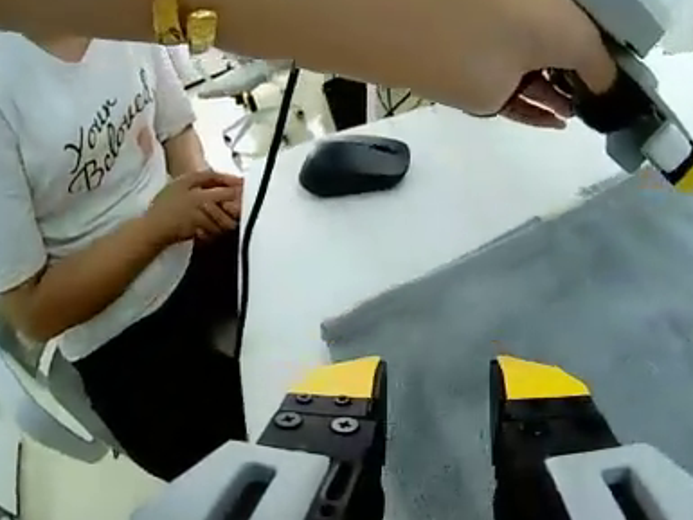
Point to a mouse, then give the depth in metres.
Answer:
(355, 162), 0.310 metres

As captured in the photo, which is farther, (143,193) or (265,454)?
(143,193)

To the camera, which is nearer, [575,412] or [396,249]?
[575,412]

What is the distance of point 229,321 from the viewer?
0.565m

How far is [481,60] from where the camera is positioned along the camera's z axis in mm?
110

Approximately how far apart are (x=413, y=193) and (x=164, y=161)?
0.491 meters

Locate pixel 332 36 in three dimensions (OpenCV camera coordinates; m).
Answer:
(-0.007, -0.065, 0.100)

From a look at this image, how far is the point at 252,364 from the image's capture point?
0.230m

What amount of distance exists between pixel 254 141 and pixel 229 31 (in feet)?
7.509

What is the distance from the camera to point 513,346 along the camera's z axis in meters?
0.188

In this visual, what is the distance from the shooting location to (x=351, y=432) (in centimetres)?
8.0

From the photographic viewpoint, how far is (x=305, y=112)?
229.3 cm

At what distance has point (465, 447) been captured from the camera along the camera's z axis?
0.161m

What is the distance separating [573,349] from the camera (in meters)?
0.173

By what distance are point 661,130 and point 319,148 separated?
0.267 meters

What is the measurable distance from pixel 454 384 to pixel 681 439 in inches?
4.88

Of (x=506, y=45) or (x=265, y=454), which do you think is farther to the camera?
(x=506, y=45)

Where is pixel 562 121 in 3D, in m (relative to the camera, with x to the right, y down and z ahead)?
(0.120, -0.076, 0.177)
